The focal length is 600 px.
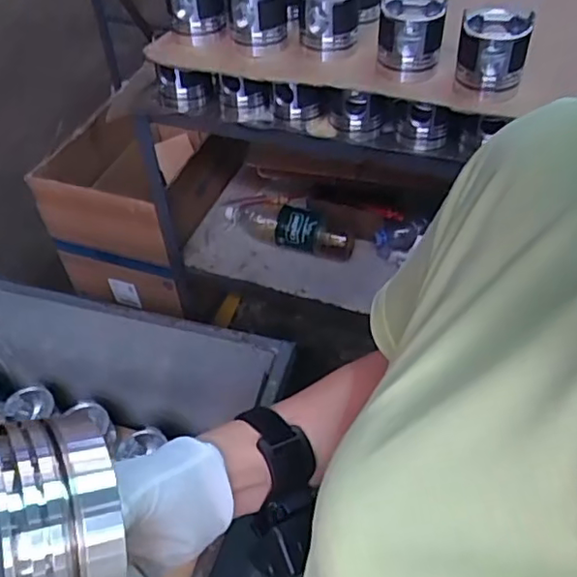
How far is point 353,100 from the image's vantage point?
1045mm

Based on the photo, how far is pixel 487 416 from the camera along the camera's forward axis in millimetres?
220

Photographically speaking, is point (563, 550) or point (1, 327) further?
point (1, 327)

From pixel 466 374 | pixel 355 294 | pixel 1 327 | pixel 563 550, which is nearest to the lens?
pixel 563 550

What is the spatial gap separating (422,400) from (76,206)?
4.392ft

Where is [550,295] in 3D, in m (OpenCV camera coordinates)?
(0.098, 0.003, 0.224)

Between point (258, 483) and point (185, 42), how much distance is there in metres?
0.882

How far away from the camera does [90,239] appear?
1523mm

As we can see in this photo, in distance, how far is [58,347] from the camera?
117.7 cm

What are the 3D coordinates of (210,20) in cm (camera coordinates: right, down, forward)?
(-13.2, -45.4, 105.4)

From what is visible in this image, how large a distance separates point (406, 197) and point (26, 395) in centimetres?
96.5

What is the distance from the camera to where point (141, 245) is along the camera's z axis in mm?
1456

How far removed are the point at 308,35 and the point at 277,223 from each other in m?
0.511

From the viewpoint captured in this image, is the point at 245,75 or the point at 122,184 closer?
the point at 245,75

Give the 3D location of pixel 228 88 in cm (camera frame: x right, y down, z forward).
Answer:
(-10.3, -34.7, 107.2)

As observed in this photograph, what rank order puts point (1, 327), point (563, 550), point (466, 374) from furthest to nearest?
point (1, 327)
point (466, 374)
point (563, 550)

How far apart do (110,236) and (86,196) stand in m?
0.112

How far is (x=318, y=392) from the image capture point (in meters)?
0.417

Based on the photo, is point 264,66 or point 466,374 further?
point 264,66

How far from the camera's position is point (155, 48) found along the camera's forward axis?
40.88 inches

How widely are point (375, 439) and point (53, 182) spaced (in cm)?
134.3

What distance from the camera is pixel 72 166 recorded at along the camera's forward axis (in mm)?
1508

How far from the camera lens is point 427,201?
4.921ft
